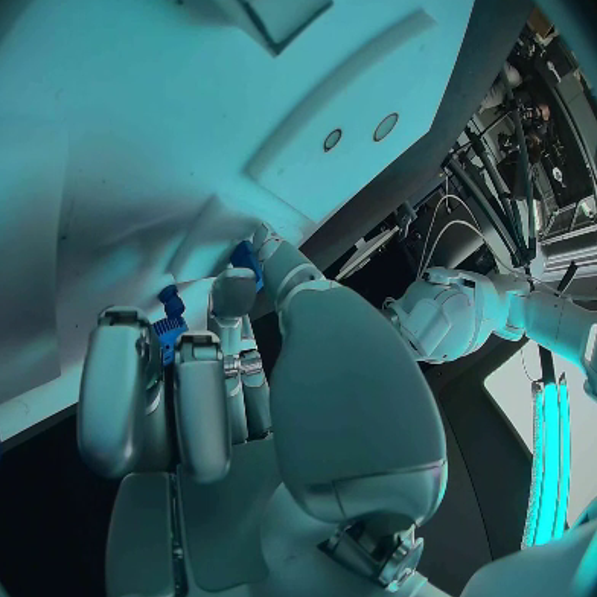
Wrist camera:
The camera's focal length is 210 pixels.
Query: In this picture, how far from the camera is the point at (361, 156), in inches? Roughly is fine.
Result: Close to 5 in.
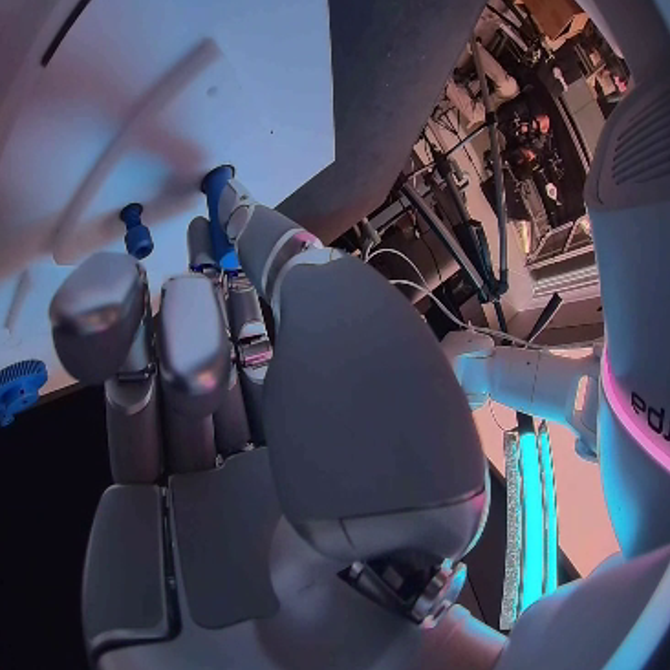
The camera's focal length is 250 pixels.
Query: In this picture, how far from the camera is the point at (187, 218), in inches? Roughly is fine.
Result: Close to 5 in.
